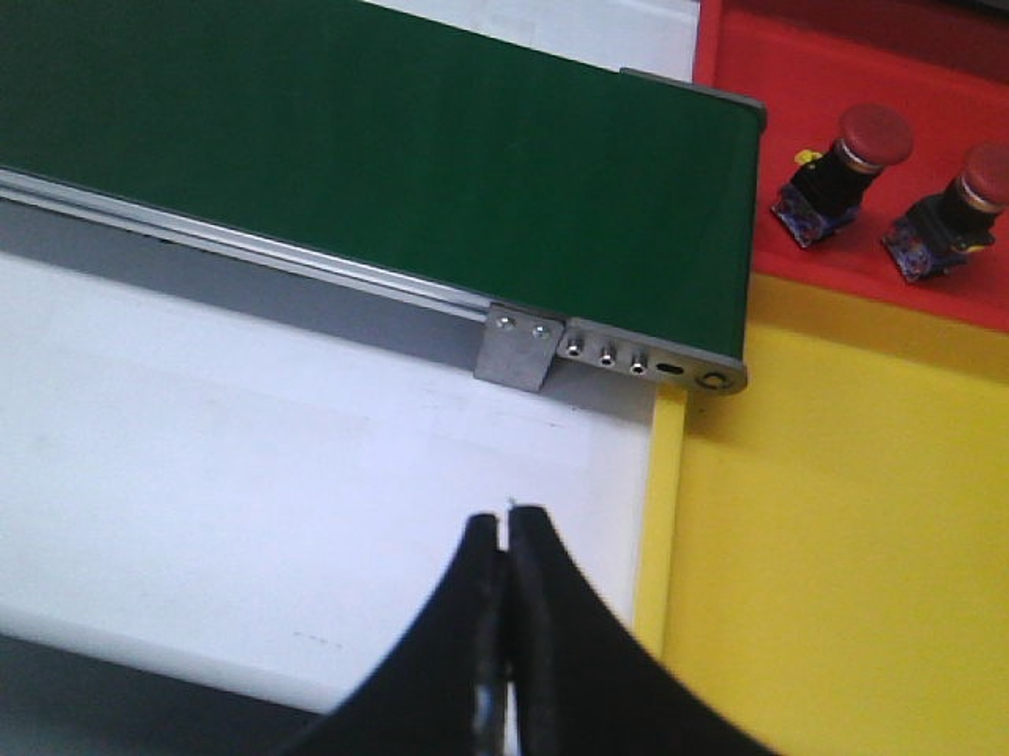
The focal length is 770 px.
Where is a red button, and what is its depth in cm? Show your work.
Location: (877, 134)
Edge pixels: (841, 134), (912, 134)
Apparent span = 912 - 841 = 71 px
True span ~ 3.5 cm
Depth = focal length * true span / apparent span = 770 * 3.5 / 71 = 38.0 cm
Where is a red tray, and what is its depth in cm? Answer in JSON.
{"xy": [926, 59], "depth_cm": 53.6}
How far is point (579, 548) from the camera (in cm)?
35.0
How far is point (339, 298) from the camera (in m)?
0.394
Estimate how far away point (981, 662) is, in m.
0.349
